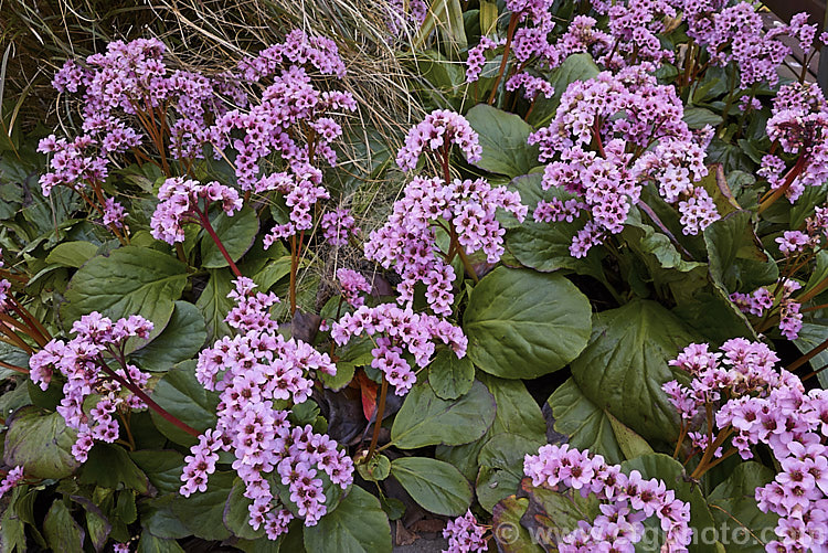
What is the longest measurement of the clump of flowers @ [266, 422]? Roughly 18.8 centimeters.
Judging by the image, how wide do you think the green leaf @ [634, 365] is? Roughly 11.7 centimeters.
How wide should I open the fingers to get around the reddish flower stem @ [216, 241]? Roughly 0.6 centimeters.
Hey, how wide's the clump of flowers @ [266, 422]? Roughly 12.0 centimeters.
